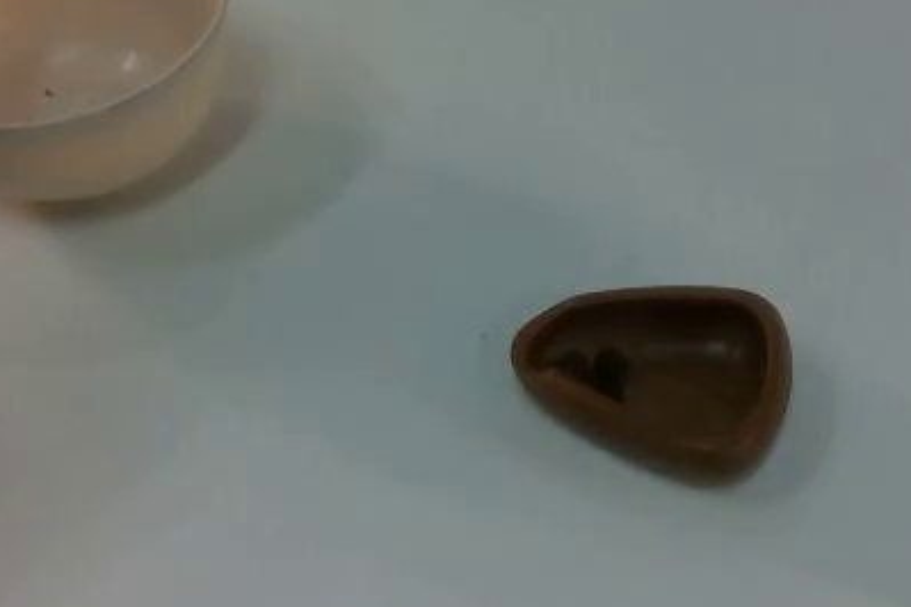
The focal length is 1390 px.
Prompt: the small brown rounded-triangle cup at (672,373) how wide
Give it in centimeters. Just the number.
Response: 8.6

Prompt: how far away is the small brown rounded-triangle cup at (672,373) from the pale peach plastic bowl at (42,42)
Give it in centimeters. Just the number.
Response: 31.9

